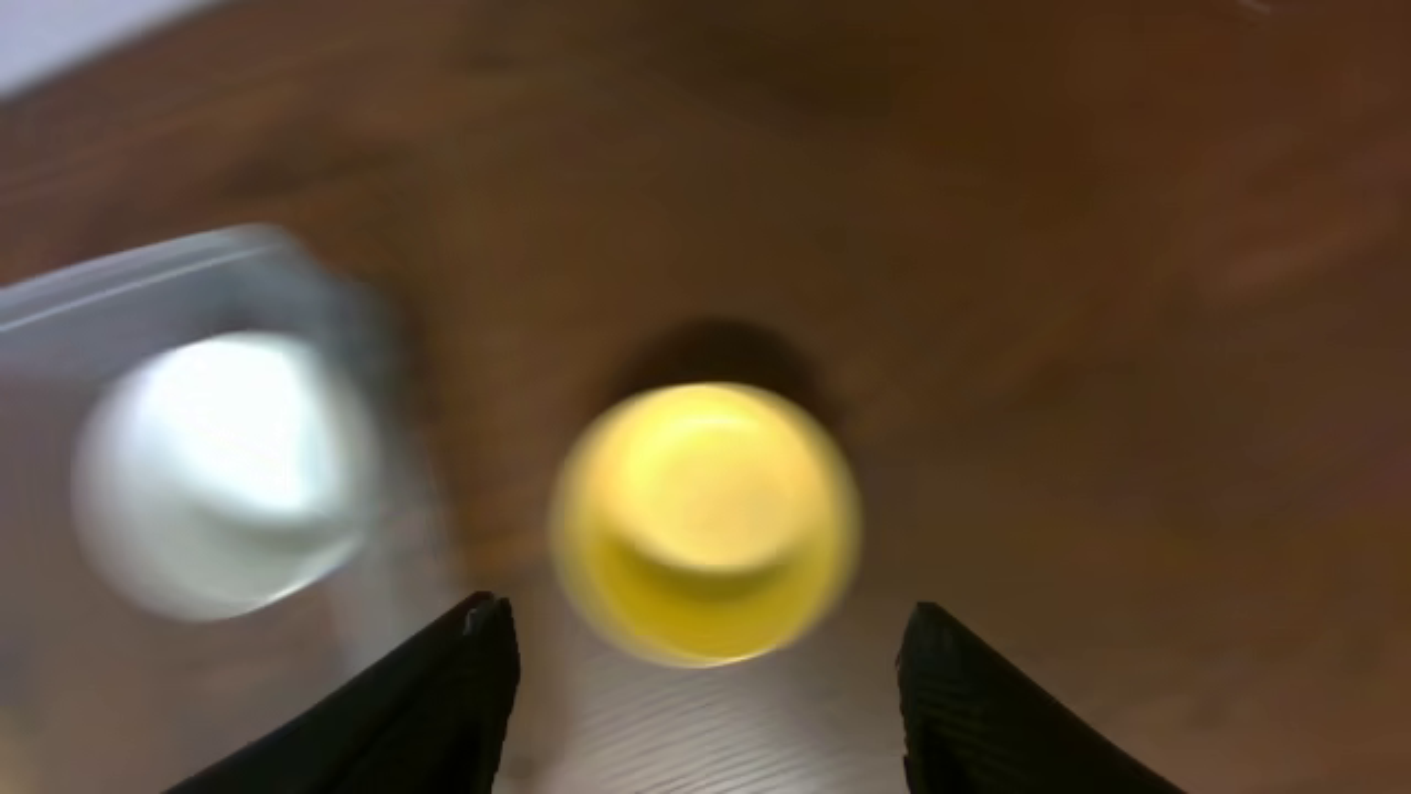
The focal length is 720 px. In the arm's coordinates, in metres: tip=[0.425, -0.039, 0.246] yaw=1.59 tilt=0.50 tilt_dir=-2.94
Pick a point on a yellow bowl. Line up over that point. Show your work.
Yellow bowl: at (702, 519)
Where the gripper would land: (752, 497)
Gap right in the image ~ -0.024 m
Gap up in the image ~ -0.012 m
Image right, in the arm's axes = (cos(yaw), sin(yaw)) = (cos(1.59), sin(1.59)) = (-0.019, 1.000)
Image up, in the arm's axes = (-sin(yaw), cos(yaw)) = (-1.000, -0.019)
Move = gap right * image right + gap up * image up = -0.024 * (-0.019, 1.000) + (-0.012) * (-1.000, -0.019) = (0.012, -0.024) m
New position = tip + move = (0.425, -0.039) + (0.012, -0.024) = (0.437, -0.063) m
Distance to move = sqrt(0.012**2 + (-0.024)**2) = 0.027 m
Lined up before moving (within 0.02 m)? 0.027 >= 0.02, so no
